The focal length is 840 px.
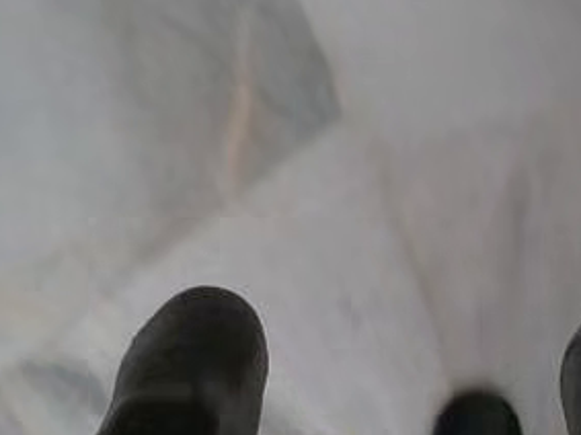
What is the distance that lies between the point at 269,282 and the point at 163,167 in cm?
12.9

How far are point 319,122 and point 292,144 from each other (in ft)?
0.091

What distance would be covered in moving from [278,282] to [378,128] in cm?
14.6

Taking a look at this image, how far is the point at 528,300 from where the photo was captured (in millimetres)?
634

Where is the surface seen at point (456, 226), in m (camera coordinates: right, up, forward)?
(0.132, -0.008, 0.649)

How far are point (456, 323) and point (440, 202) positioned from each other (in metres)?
0.096

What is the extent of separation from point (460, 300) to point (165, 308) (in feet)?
1.843

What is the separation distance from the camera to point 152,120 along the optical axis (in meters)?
0.701

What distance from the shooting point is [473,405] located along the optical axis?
622mm

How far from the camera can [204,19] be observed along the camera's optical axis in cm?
70.3

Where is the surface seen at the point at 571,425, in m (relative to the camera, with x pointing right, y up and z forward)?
(0.036, -0.026, 0.100)

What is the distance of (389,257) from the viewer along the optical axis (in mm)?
656

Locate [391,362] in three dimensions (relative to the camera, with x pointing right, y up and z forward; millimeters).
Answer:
(80, -115, 645)

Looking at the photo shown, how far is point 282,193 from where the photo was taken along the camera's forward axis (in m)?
0.676

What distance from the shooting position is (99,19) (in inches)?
28.32

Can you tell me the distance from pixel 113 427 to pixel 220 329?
0.077ft

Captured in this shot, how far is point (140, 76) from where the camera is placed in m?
0.707

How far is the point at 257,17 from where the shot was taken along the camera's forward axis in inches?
27.39
